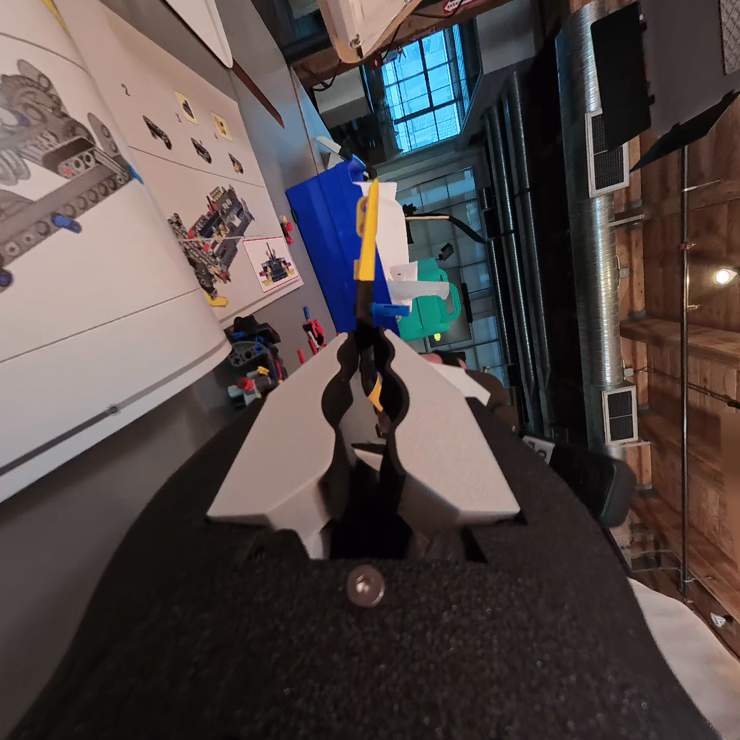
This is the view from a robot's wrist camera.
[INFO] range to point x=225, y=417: 211 millimeters.
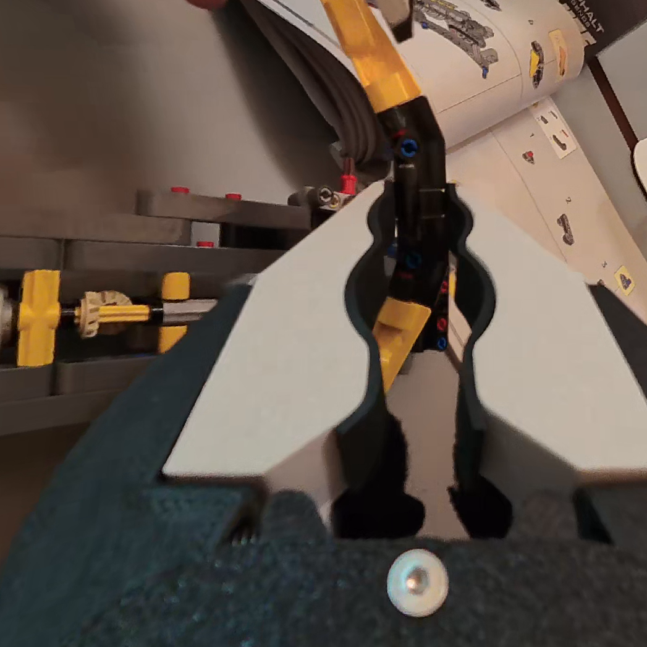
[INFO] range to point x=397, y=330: 148 millimeters.
